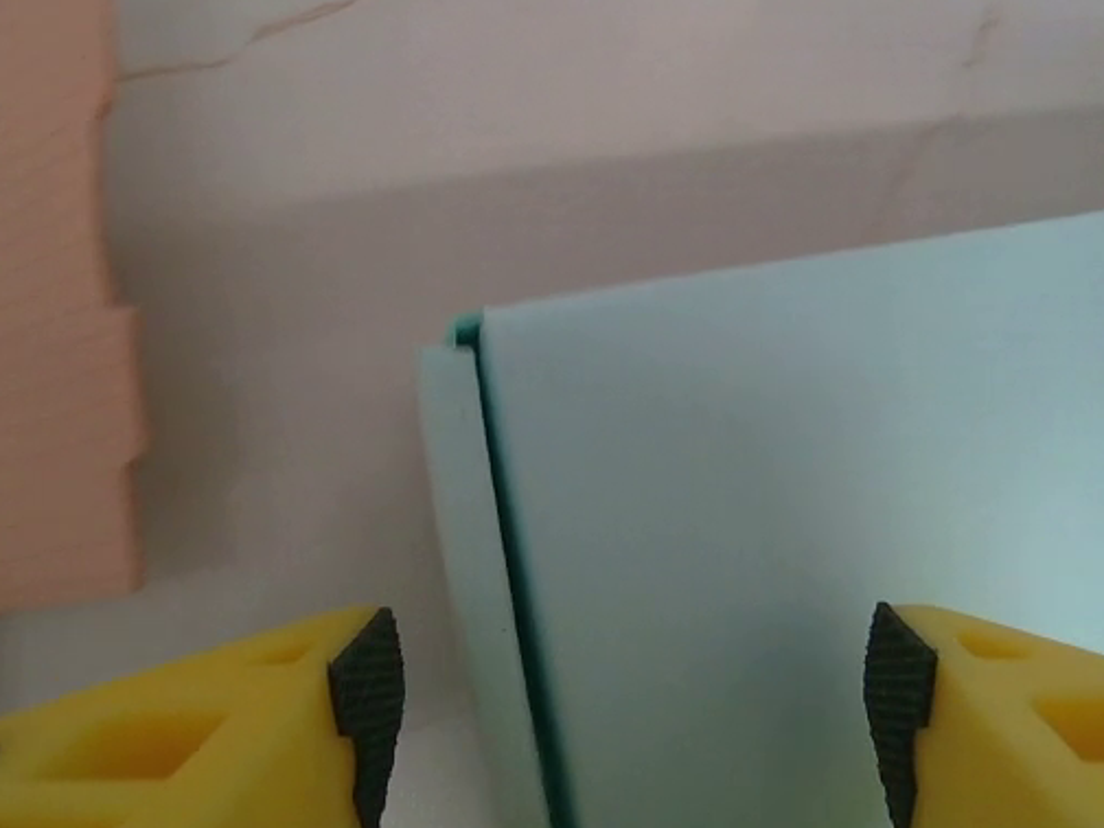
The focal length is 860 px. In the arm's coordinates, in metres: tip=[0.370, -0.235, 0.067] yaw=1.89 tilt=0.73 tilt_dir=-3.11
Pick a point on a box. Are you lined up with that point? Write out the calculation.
Box: pixel (905, 504)
Spot straight below the gripper: (616, 641)
Offset right in the image ≈ 0.039 m
Offset up in the image ≈ 0.016 m
Image right, in the arm's axes = (cos(yaw), sin(yaw)) = (cos(1.89), sin(1.89)) = (-0.314, 0.949)
Image up, in the arm's axes = (-sin(yaw), cos(yaw)) = (-0.949, -0.314)
Move = offset right * image right + offset up * image up = 0.039 * (-0.314, 0.949) + 0.016 * (-0.949, -0.314) = (-0.027, 0.032) m
Target = tip + move = (0.370, -0.235) + (-0.027, 0.032) = (0.343, -0.203) m
Length of the move = sqrt((-0.027)^2 + 0.032^2) = 0.042 m
Lined up (within 0.02 m)? 0.042 >= 0.02, so no
